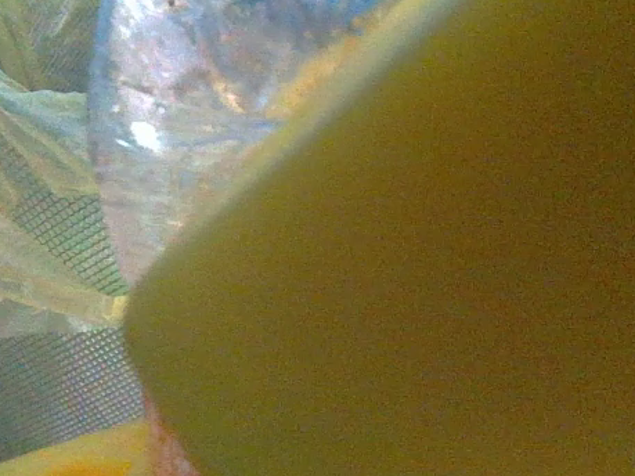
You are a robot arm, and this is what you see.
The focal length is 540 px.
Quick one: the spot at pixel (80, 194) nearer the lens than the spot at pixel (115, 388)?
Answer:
Yes
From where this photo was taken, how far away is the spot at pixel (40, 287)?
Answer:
Around 207 millimeters
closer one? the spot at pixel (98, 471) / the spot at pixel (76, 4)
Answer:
The spot at pixel (98, 471)
